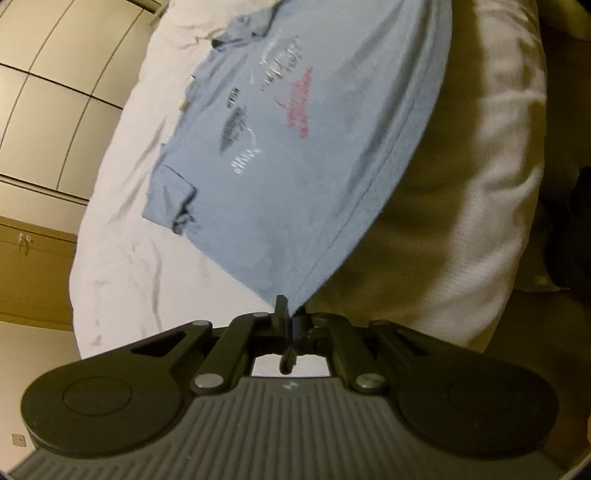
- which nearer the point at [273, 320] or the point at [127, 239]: the point at [273, 320]
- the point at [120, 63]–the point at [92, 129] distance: 0.569 m
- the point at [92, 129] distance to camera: 1.549 m
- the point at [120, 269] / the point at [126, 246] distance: 0.051 m
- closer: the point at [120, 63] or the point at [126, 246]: the point at [126, 246]
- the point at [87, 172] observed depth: 1.624 m
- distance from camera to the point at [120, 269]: 0.489 m
